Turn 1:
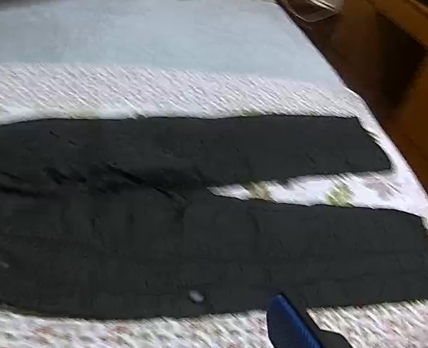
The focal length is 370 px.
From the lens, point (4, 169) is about 21.5 inches away.
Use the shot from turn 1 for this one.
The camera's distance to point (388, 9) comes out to 75.9 inches.
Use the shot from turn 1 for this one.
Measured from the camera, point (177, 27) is 44.8 inches away.
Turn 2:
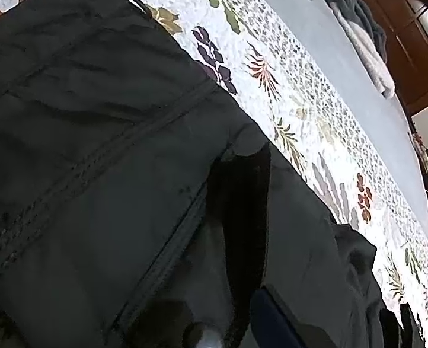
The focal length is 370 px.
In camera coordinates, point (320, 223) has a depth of 10.0 inches.
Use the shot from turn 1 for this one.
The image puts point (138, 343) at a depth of 16.8 inches.
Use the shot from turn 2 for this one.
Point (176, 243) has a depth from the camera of 5.6 inches.
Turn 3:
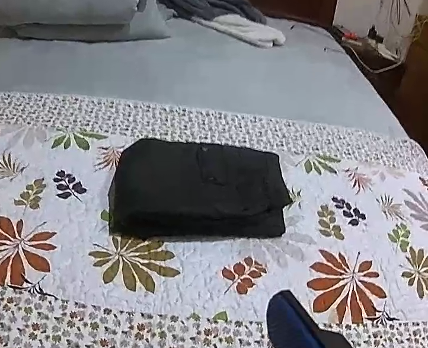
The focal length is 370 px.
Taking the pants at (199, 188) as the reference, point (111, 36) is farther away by 25.3 inches.
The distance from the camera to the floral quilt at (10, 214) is 23.0 inches.
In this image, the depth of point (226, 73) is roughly 49.0 inches.
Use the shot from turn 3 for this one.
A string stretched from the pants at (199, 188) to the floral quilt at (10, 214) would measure 13.9 inches.
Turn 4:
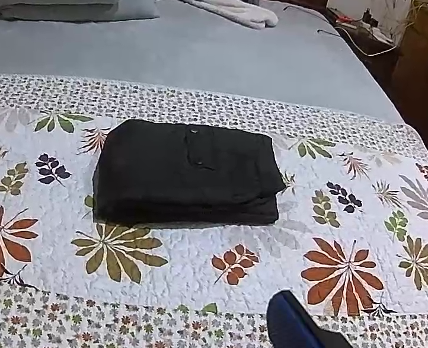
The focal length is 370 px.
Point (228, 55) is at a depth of 47.2 inches.
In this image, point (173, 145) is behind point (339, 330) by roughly 6.1 inches.
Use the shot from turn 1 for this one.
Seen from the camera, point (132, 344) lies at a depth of 16.7 inches.
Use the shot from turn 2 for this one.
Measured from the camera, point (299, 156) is 17.2 inches away.
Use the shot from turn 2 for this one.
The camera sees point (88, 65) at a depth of 5.7 inches.
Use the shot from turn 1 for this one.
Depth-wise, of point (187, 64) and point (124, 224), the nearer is point (124, 224).
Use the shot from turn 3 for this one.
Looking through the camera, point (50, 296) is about 19.1 inches away.
